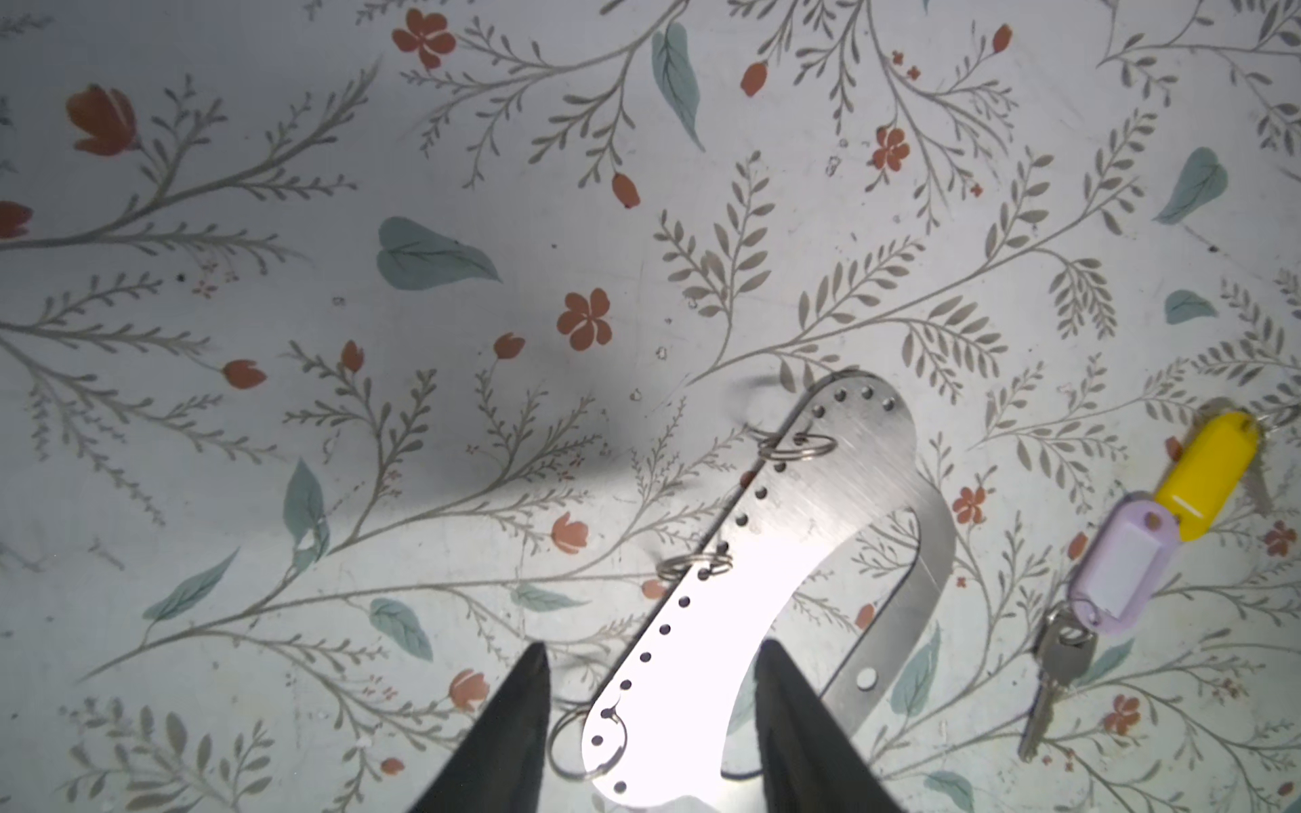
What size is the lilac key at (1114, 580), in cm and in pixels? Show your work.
Real size ~ 4.9 cm
Opposite edges: (1087, 627), (1161, 505)
Size in the image = sqrt((1161 - 1087)**2 + (627 - 505)**2) = 143 px
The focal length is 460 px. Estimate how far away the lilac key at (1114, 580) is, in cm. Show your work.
Distance = focal length * real size / size in the image = 460 * 4.9 / 143 = 15.8 cm
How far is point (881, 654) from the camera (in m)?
0.16
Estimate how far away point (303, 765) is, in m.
0.13
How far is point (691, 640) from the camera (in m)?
0.15
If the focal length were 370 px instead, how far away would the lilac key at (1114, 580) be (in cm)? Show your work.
Distance = focal length * real size / size in the image = 370 * 4.9 / 143 = 12.7 cm
